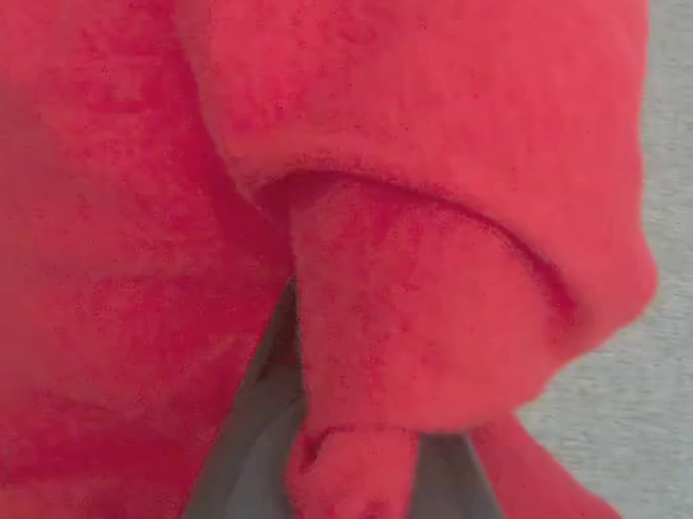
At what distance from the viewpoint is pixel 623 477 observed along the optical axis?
0.168 metres

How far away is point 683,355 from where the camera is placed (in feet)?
0.578

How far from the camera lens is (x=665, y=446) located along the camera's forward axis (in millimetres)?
172

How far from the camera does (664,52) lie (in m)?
0.186

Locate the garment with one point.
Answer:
(51, 158)

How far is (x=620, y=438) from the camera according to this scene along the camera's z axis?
0.554 feet
